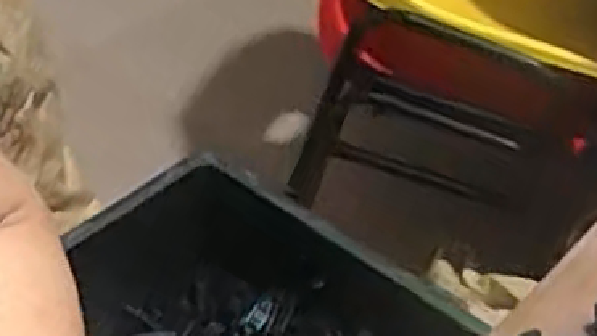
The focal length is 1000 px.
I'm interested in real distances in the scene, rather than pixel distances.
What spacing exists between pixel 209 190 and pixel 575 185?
404 millimetres

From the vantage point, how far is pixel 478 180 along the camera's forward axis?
1.113 m

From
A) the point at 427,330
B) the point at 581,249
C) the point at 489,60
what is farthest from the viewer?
the point at 489,60

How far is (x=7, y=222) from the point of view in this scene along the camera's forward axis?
1.183 feet

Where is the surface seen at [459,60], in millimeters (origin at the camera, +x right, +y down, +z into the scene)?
(173, -115, 1065)

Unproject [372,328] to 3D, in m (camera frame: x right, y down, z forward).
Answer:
(0.070, 0.153, 0.936)

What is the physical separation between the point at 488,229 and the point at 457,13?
249mm

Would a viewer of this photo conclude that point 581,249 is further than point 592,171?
No

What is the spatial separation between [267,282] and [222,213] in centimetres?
8.1

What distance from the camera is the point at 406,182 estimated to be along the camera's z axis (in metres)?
1.146

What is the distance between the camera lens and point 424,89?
109.8 cm

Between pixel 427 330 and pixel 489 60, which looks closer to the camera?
pixel 427 330

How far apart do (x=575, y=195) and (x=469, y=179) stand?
119 millimetres

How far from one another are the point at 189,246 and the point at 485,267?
36.9cm

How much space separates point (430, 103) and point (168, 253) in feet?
1.101

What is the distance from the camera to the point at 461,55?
41.83 inches

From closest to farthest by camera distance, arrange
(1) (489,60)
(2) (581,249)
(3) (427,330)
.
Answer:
(2) (581,249) < (3) (427,330) < (1) (489,60)

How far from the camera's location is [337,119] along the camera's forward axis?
1.159 meters

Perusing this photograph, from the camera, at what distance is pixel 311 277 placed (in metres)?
0.960

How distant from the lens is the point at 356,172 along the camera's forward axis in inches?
45.88

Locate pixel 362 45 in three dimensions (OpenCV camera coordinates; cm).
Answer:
(7.2, -13.6, 111.5)

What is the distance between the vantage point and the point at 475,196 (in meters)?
1.120

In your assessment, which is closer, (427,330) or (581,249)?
(581,249)
